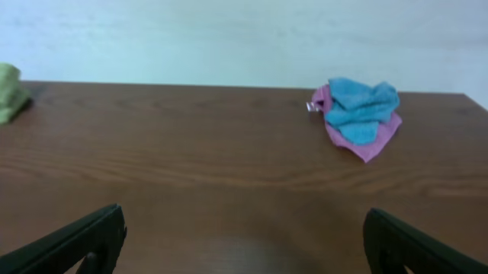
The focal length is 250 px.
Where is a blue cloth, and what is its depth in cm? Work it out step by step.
Pixel: (364, 105)
Opposite edges: (332, 109), (390, 115)
Span in pixels = √((390 − 332)² + (115 − 109)²) = 58 px
Real span ≈ 12.4 cm
Depth = focal length × real span ÷ span in pixels = 250 × 12.4 ÷ 58 = 53.4 cm
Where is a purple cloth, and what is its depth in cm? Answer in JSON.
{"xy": [367, 151], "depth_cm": 45.9}
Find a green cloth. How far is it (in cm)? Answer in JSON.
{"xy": [14, 94], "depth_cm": 56.0}
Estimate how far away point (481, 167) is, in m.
0.439
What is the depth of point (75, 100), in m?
0.620
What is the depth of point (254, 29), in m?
0.597
